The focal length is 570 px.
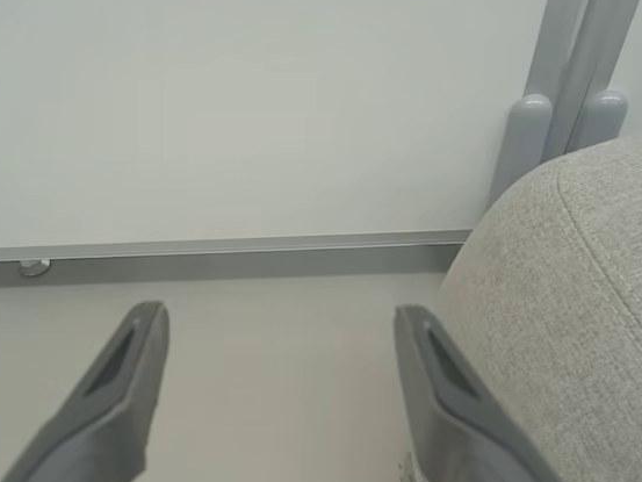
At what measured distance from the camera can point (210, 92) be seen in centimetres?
53.0

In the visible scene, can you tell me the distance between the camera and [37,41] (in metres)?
0.484

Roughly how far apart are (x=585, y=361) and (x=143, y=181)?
47.1 centimetres

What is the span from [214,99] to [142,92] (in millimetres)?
67

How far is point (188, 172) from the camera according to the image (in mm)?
581

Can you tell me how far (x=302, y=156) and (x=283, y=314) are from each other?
0.188m

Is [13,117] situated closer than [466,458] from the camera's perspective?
No

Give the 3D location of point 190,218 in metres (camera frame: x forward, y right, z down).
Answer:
(0.618, -0.143, -0.024)

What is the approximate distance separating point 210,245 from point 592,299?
469 mm

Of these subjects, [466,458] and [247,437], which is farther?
[247,437]

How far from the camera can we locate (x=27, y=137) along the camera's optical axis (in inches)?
21.22

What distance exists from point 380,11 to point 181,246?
323mm

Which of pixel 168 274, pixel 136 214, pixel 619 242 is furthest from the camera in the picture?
pixel 168 274

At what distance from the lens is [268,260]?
728 mm

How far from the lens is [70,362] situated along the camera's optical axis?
1.953ft

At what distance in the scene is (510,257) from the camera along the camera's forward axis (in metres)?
0.288

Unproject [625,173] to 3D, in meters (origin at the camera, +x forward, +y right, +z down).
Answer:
(0.279, 0.140, -0.031)

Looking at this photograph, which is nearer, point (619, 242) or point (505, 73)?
point (619, 242)

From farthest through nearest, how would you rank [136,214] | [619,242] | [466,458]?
[136,214] > [619,242] > [466,458]

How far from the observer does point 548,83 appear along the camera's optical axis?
0.556 m

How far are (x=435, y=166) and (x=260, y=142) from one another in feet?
0.594

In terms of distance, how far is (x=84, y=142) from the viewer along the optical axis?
548 mm

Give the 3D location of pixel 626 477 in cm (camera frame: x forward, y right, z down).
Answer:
(19.4, 10.1, 7.9)
